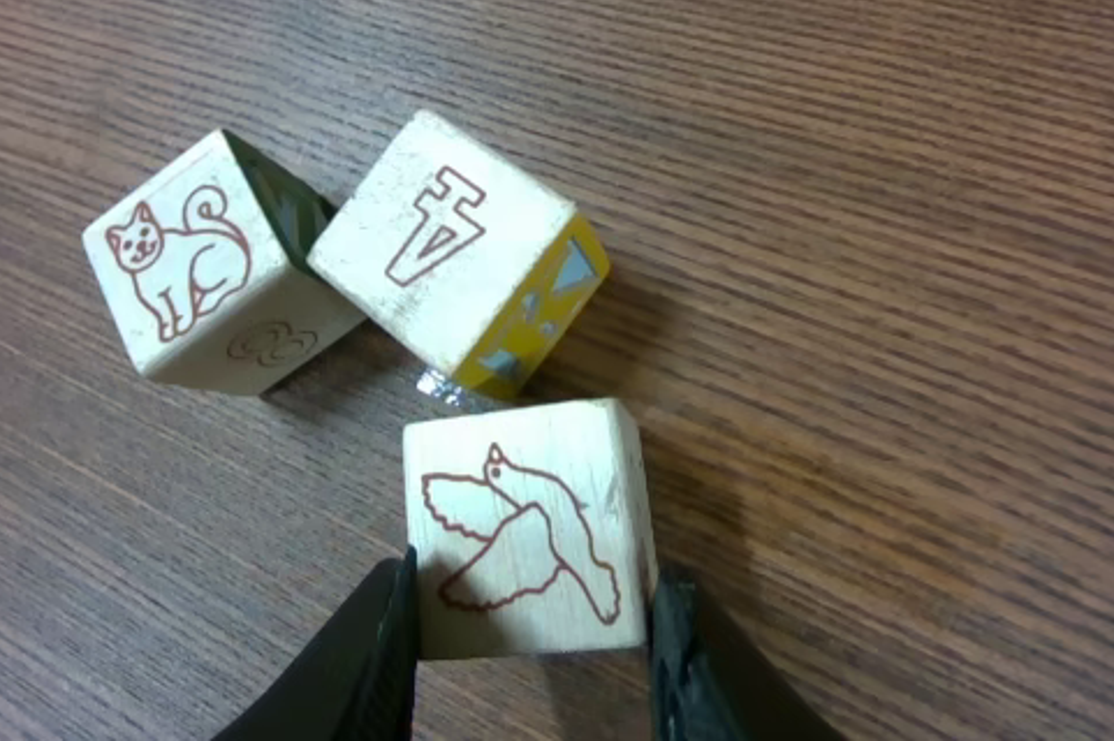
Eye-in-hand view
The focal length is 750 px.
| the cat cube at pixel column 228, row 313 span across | 4.3cm. |
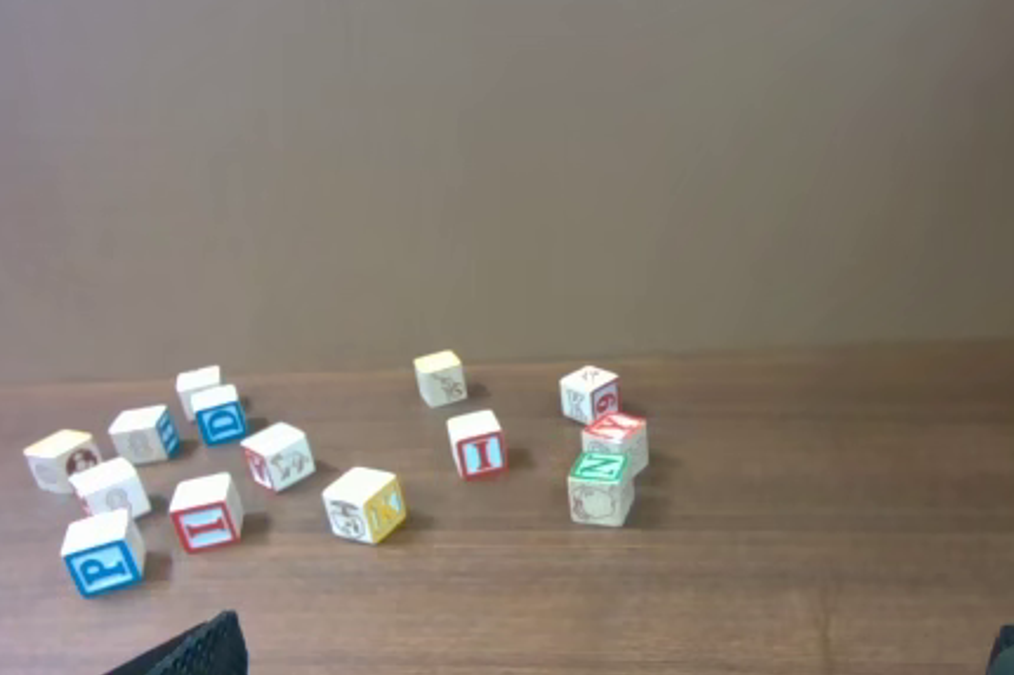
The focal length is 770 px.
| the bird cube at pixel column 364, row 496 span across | 4.2cm. |
